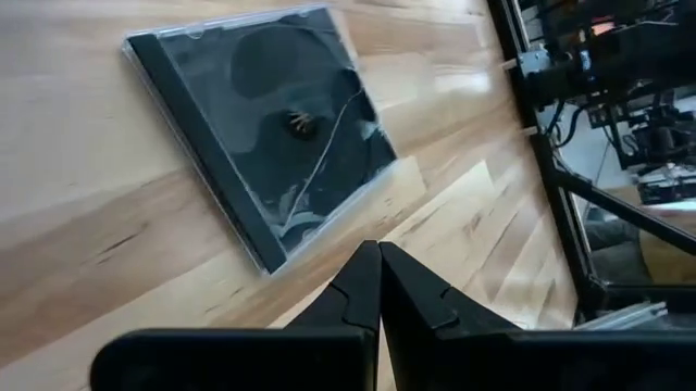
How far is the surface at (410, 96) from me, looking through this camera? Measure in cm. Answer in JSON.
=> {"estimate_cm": 34.5}
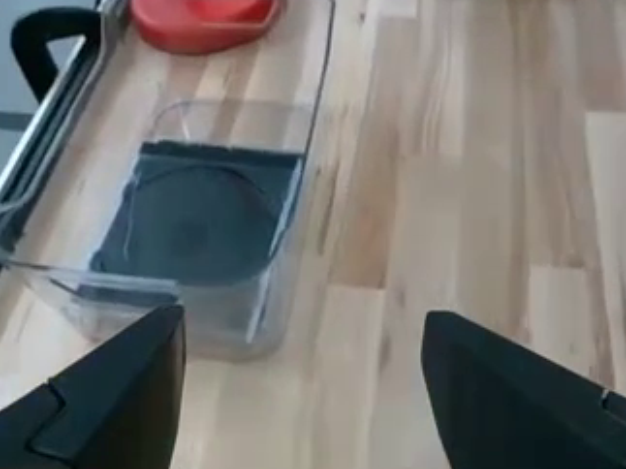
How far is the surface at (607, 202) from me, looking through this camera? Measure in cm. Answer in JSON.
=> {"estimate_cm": 44.0}
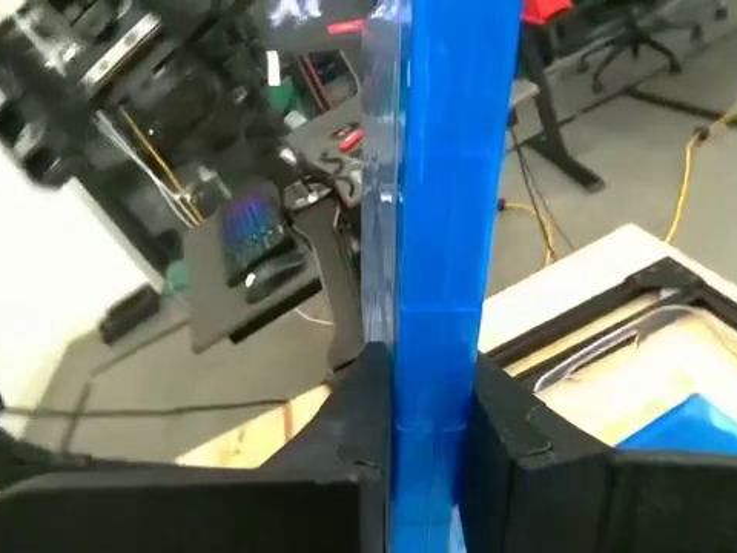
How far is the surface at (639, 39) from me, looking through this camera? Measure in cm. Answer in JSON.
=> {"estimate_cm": 314.0}
